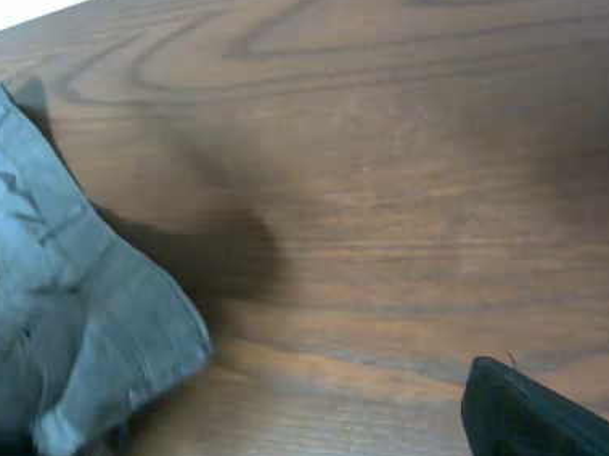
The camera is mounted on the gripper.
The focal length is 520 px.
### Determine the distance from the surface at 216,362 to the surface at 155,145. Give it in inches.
Approx. 7 in.

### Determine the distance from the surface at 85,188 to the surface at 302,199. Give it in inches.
Approx. 8 in.

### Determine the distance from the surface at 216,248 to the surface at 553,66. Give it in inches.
Approx. 9 in.

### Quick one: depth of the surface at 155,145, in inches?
Approx. 16 in.

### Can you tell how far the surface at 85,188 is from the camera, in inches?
Approx. 16 in.

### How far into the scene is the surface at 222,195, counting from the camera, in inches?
Approx. 14 in.

